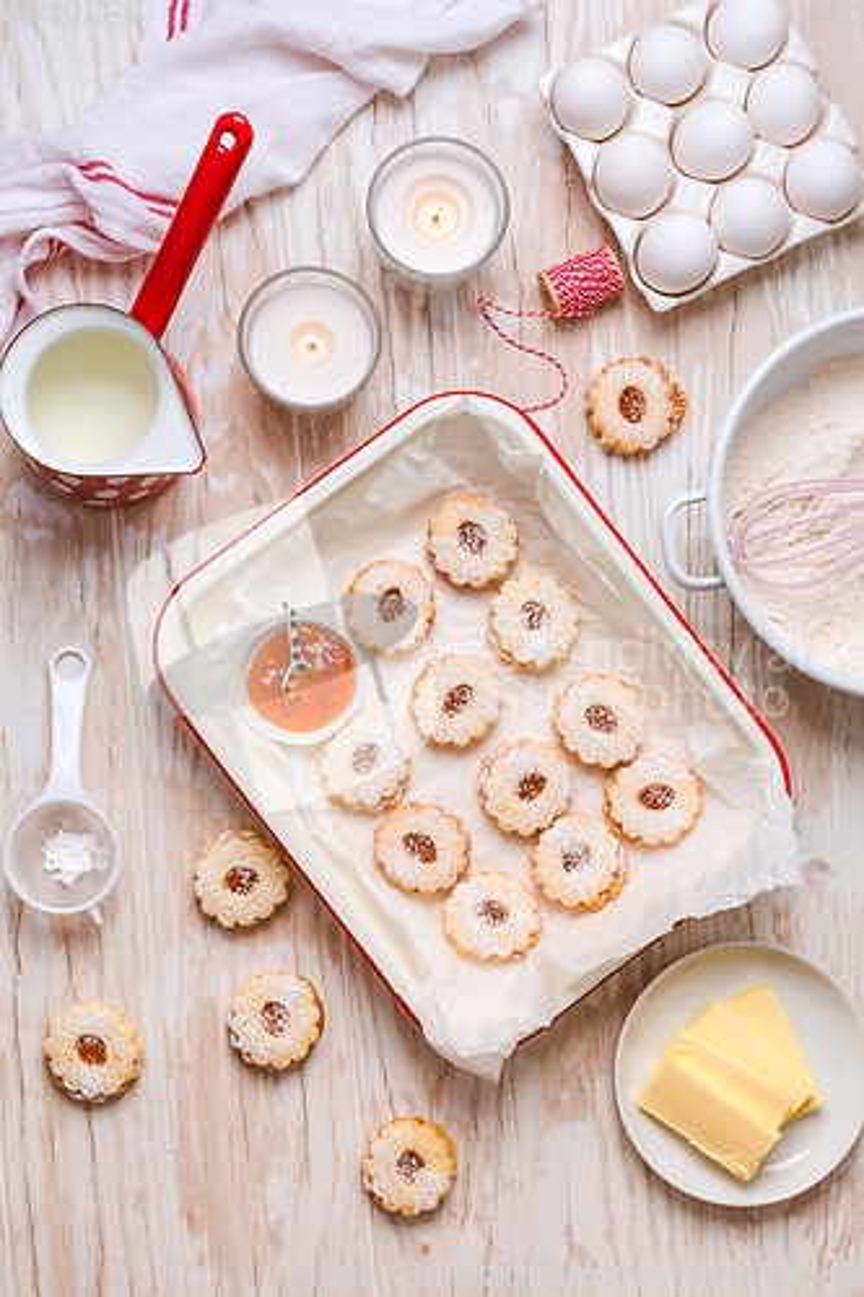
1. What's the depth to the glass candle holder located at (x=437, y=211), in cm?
About 78.4 centimetres.
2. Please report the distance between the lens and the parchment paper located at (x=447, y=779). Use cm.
About 79.5 centimetres.
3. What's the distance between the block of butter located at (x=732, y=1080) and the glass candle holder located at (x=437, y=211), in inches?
About 18.2 inches.
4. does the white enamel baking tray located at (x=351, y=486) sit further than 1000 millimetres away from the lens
No.
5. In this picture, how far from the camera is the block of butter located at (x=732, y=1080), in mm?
About 769 millimetres.
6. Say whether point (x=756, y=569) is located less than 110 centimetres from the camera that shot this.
Yes.
